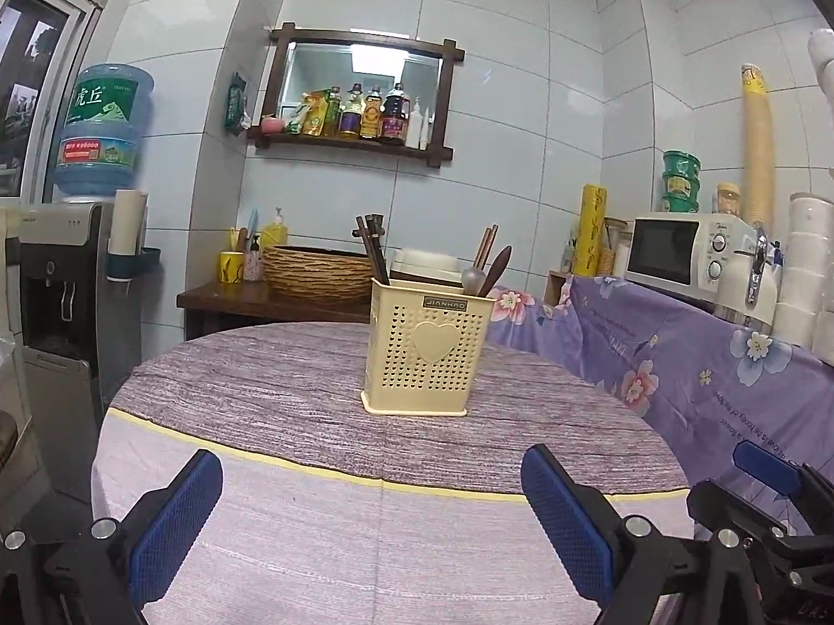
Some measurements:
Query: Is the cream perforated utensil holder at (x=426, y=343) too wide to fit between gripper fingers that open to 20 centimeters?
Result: No.
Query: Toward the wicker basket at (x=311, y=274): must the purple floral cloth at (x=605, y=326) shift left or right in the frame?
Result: left
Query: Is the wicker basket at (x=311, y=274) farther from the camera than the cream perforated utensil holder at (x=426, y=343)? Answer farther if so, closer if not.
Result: farther
